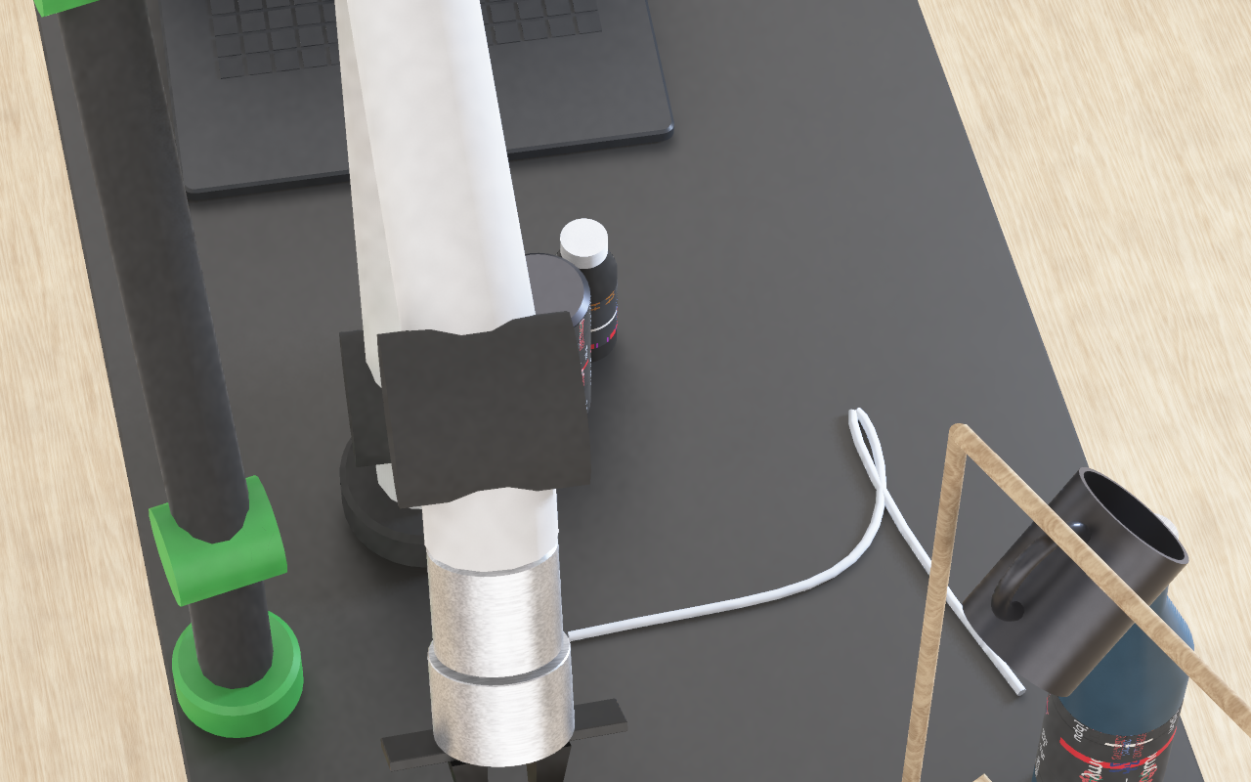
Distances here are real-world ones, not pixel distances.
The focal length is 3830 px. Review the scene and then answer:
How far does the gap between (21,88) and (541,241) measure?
1391 mm

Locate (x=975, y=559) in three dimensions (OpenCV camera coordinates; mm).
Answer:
(220, 106, 2408)

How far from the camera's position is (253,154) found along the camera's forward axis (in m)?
2.572

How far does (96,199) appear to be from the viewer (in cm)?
256.5

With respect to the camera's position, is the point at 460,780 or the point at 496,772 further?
the point at 496,772

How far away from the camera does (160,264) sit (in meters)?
2.049

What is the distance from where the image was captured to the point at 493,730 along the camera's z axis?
185.0 centimetres

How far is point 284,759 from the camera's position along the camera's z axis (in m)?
2.325

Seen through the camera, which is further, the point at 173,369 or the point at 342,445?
the point at 342,445

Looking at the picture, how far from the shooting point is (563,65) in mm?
2617

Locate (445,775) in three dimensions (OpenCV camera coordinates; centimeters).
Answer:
(-10.9, 23.3, 231.9)

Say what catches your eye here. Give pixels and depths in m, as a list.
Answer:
- mug [1059,598]: 1.902 m

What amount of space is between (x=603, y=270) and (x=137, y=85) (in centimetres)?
51.7

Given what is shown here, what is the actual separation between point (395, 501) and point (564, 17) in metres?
0.426

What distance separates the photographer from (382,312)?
7.280 feet

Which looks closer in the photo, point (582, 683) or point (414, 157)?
point (414, 157)

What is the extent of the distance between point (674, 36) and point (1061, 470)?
43.3 centimetres

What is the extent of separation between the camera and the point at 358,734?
2334 mm
